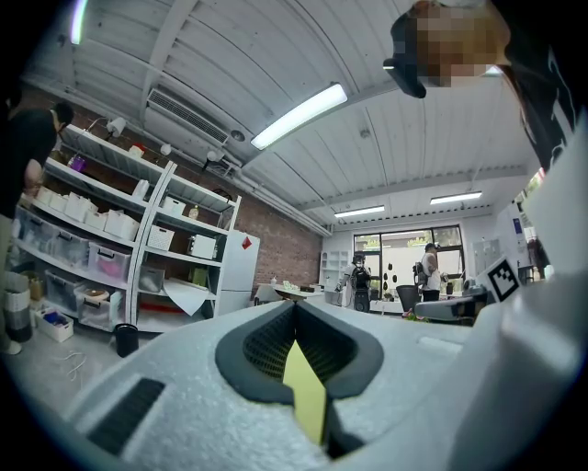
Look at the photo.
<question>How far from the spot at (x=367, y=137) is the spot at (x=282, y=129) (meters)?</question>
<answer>Estimated: 1.237 m.</answer>
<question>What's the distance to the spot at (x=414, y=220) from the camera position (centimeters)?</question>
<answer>Its depth is about 344.0 cm.</answer>
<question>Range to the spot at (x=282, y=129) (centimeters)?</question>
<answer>133.0 cm from the camera.</answer>
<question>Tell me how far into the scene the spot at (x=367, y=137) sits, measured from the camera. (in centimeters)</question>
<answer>Maybe 162.1 cm.</answer>
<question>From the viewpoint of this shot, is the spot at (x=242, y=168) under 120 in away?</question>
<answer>Yep.</answer>
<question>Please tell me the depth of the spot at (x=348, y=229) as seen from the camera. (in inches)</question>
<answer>I'd say 183.5 in.</answer>
